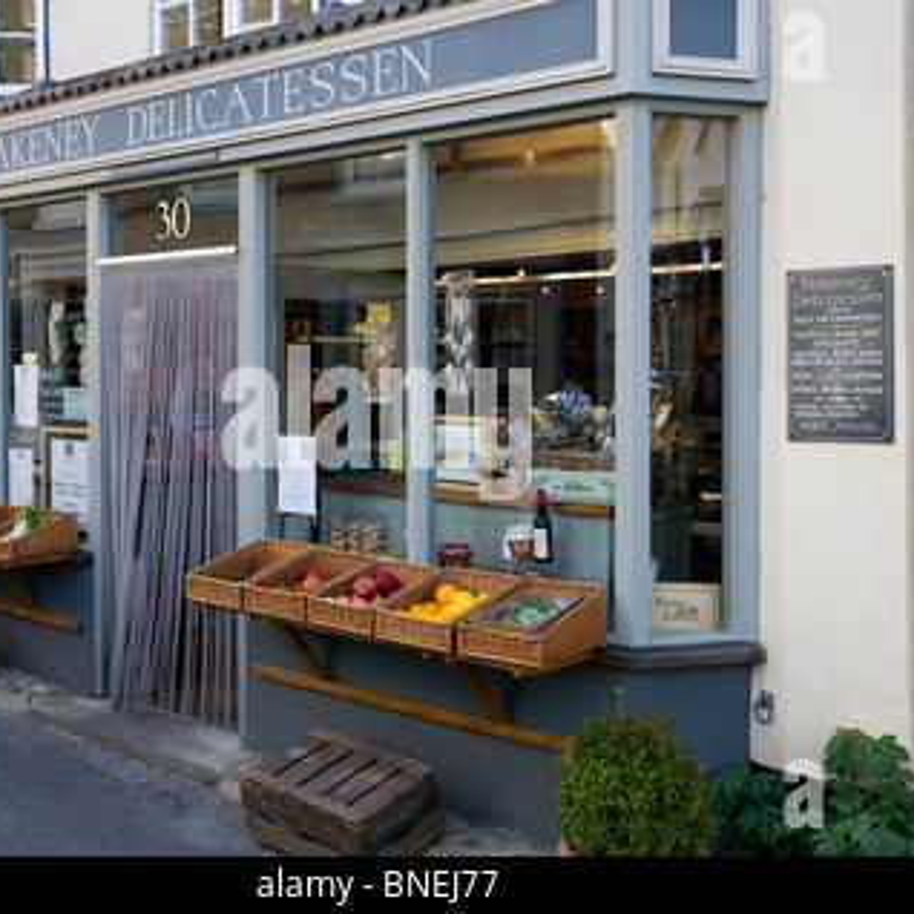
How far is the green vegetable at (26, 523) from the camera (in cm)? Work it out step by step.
Opposite edges: (33, 506), (14, 540)
Real size ≈ 21.0 cm
Size in the image = √((33 − 14)² + (540 − 506)²) = 39 px
Focal length ≈ 1240 px
Depth = focal length × real size / size in the image = 1240 × 21.0 / 39 = 667.7 cm
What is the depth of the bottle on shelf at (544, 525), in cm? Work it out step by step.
Opposite edges: (542, 488), (544, 564)
Real size ≈ 31.5 cm
Size in the image = √((544 − 542)² + (564 − 488)²) = 76 px
Depth = focal length × real size / size in the image = 1240 × 31.5 / 76 = 513.9 cm
